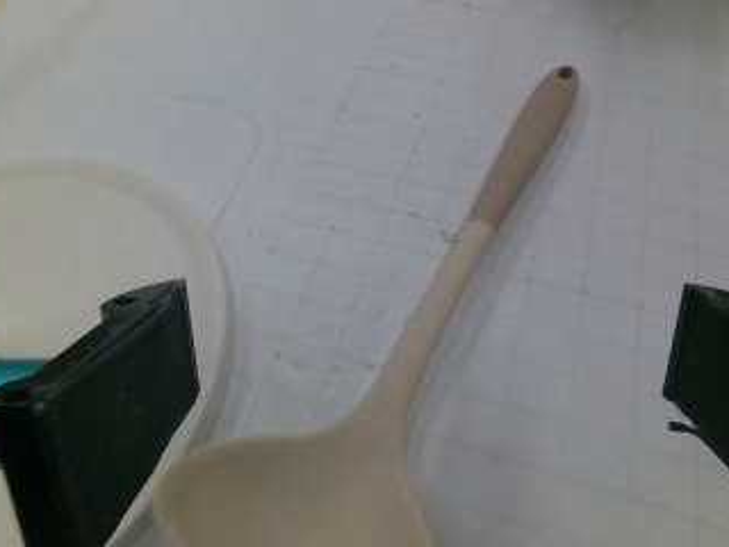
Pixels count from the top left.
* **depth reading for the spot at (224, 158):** 268 mm.
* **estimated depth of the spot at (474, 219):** 233 mm.
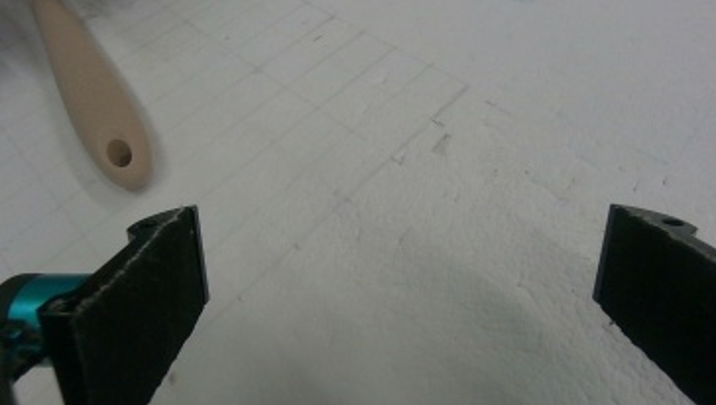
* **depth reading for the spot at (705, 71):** 170 mm.
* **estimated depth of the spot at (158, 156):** 162 mm.
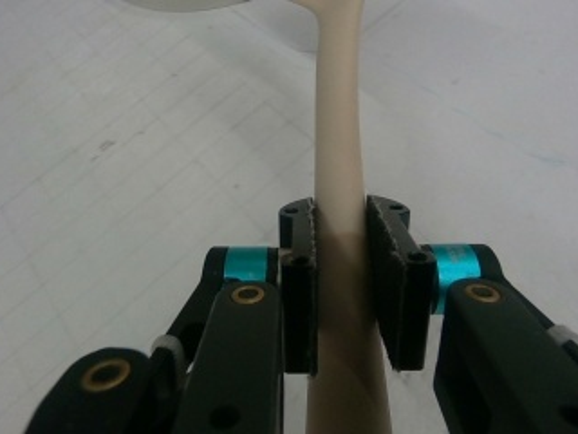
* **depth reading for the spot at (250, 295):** 69 mm.
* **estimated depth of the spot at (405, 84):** 198 mm.
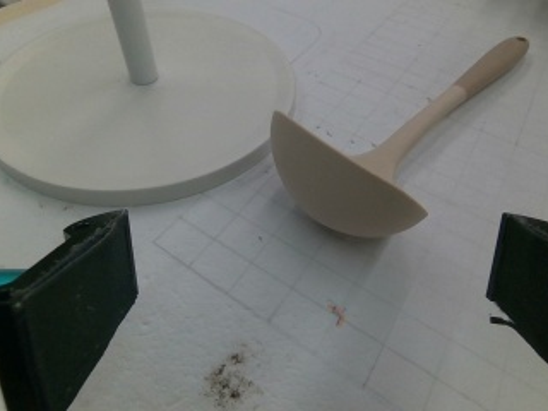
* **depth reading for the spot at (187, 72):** 268 mm.
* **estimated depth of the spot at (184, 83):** 261 mm.
